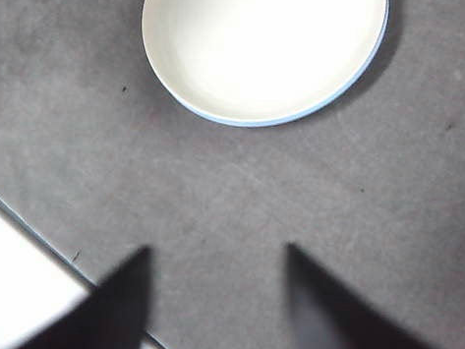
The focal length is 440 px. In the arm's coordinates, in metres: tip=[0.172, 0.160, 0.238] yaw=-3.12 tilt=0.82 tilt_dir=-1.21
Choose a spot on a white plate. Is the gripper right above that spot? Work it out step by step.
White plate: pixel (265, 8)
Where the gripper would land: (319, 306)
Gap right in the image ≈ -0.025 m
Gap up in the image ≈ 0.251 m
Image right, in the arm's axes = (cos(yaw), sin(yaw)) = (cos(-3.12), sin(-3.12)) = (-1.000, -0.022)
Image up, in the arm's axes = (-sin(yaw), cos(yaw)) = (0.022, -1.000)
Move = gap right × image right + gap up × image up = -0.025 × (-1.000, -0.022) + 0.251 × (0.022, -1.000) = (0.031, -0.250) m
Target = tip + move = (0.172, 0.160) + (0.031, -0.250) = (0.203, -0.090) m
Length of the move = √(0.031² + (-0.250)²) = 0.252 m
Lined up (within 0.02 m)? 0.252 ≥ 0.02, so no
